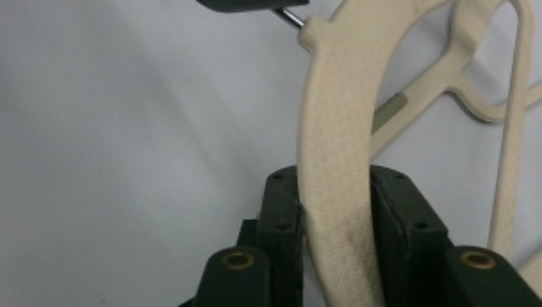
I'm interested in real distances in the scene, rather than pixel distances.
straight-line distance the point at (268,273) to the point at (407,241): 2.4 cm
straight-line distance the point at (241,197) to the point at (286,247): 5.7 cm
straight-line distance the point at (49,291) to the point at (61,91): 6.5 cm
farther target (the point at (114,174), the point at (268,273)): the point at (114,174)
